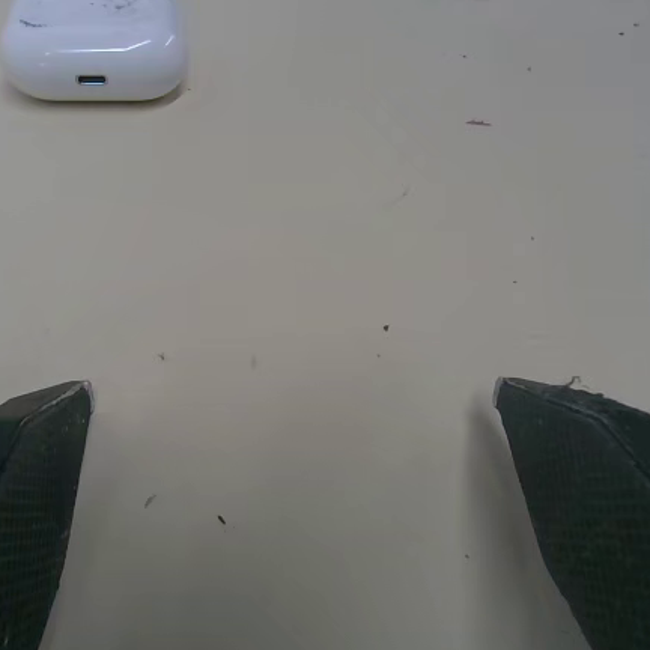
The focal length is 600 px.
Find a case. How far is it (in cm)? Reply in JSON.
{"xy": [94, 47], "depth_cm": 15.7}
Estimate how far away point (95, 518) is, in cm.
9.8
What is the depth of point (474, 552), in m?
0.097
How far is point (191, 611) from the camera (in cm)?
9.1
